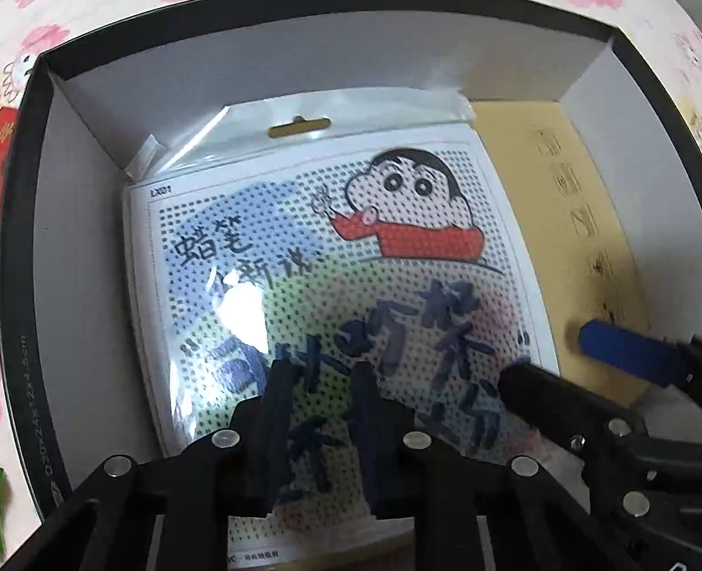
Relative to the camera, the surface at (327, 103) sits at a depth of 15 centimeters.
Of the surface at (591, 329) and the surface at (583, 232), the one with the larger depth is the surface at (583, 232).
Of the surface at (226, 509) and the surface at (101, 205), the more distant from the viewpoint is the surface at (101, 205).
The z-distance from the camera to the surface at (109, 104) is 10 centimeters.
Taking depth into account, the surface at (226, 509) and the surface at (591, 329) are 16 centimeters apart.
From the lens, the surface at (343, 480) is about 12 centimeters away.
